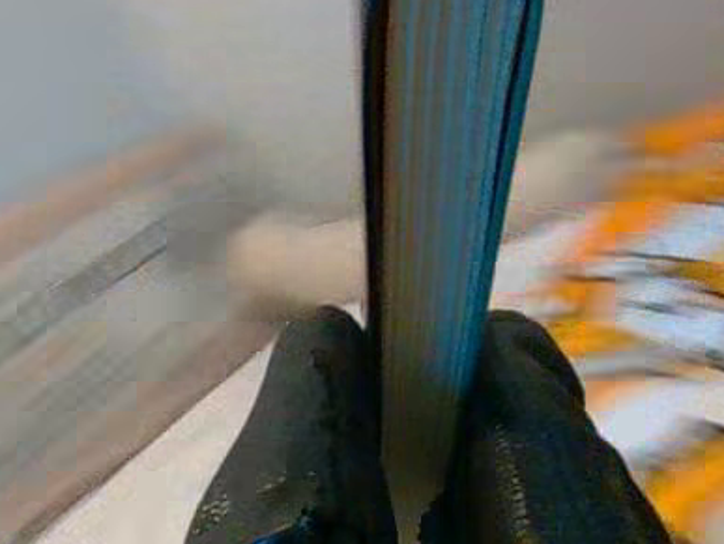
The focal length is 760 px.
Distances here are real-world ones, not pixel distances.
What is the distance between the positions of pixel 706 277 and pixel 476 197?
655 mm

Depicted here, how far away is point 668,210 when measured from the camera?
86.5 centimetres

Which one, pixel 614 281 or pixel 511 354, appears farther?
pixel 614 281

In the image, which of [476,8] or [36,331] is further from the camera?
[36,331]

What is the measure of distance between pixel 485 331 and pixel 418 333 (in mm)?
13

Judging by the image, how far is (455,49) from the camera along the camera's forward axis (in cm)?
6.2

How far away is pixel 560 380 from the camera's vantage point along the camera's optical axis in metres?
0.08

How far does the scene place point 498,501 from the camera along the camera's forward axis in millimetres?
65

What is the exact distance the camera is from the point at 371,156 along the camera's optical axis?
66 mm

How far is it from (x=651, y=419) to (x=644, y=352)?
15.7cm

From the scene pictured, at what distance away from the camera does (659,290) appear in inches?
26.65

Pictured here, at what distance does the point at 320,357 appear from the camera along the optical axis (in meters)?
0.08

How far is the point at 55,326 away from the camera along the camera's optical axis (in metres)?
1.23

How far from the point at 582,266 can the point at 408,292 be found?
0.81 meters

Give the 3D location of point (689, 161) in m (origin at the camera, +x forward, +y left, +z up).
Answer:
(0.990, -0.430, 0.145)

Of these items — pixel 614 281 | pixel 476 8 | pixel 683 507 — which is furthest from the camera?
pixel 614 281

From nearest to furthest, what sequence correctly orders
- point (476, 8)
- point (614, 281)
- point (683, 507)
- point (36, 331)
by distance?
1. point (476, 8)
2. point (683, 507)
3. point (614, 281)
4. point (36, 331)

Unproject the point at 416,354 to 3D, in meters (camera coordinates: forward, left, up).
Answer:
(0.074, -0.005, -0.008)

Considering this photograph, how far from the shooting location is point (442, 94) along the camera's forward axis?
0.06m

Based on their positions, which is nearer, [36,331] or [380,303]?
[380,303]

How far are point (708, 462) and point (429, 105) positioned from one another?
359 millimetres

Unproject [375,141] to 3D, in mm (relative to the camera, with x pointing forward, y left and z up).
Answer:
(65, -1, 11)

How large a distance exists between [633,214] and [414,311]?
902mm
